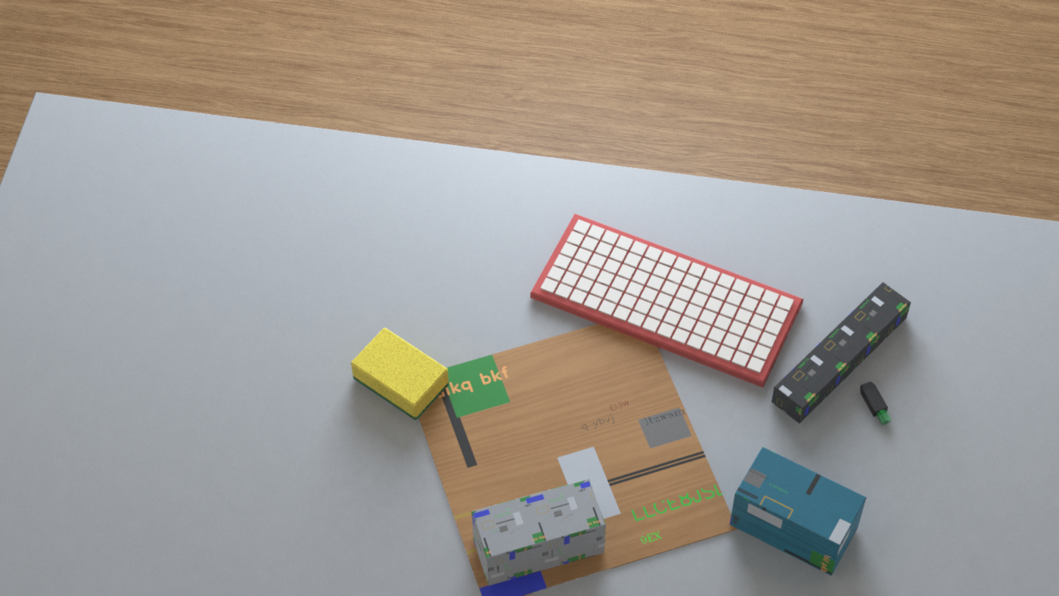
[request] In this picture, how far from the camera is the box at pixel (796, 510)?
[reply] 2.16 metres
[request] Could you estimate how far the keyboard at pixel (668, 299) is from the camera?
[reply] 2.38 metres
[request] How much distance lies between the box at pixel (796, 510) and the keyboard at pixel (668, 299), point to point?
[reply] 0.34 metres
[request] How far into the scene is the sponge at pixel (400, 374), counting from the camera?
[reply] 2.31 metres
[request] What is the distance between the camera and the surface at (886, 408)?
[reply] 2.31 metres
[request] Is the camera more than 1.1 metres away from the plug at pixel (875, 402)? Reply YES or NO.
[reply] YES
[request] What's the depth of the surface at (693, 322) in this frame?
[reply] 2.37 metres
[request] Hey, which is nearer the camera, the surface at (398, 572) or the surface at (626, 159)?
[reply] the surface at (398, 572)
